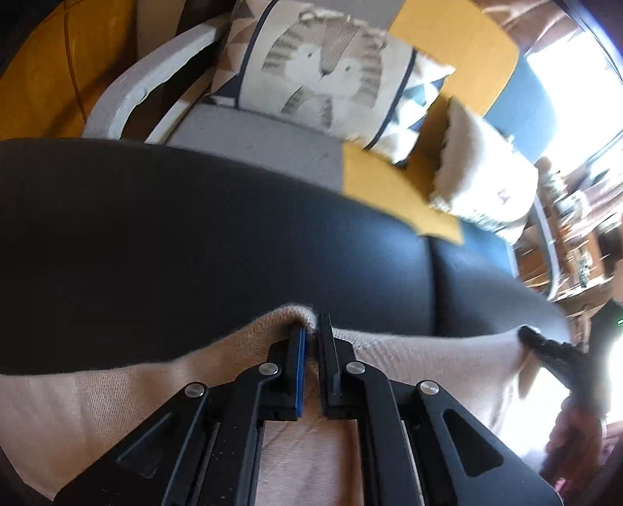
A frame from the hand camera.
So is the spot at pixel x=454, y=225 further from the camera than 70 cm, would you say? Yes or no? No
How far is the spot at pixel x=273, y=262 from where the picture was taken? Roughly is fine. Tell me briefly. That's 16 cm.
Can you tell how far the spot at pixel x=336, y=301 is from the camera? Roughly is fine. Tell me briefly. About 17 cm.
What's the camera's distance to the spot at pixel x=210, y=293? Roughly is fine. Tell me briefly. Looks like 14 cm.
If I'm looking through this camera, how far away is the spot at pixel x=243, y=169? Roughly is fine. Tell me briefly. It's about 18 cm away.
